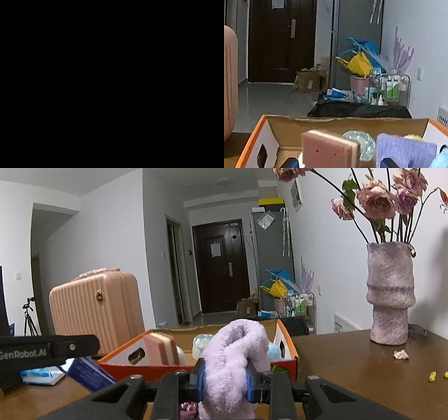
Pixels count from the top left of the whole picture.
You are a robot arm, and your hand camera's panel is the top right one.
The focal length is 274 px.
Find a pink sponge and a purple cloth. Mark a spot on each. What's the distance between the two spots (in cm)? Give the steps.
Pink sponge: at (329, 154), depth ≈ 31.6 cm
Purple cloth: at (406, 151), depth ≈ 36.7 cm
Offset in the image plane ≈ 10.4 cm
Depth offset = 36.7 - 31.6 = 5.1 cm
Distance = sqrt(offset in the image plane^2 + depth offset^2) = sqrt(10.4^2 + 5.1^2) = 11.6 cm
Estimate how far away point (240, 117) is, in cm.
289.2
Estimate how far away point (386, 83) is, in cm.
195.1
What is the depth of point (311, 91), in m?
4.25
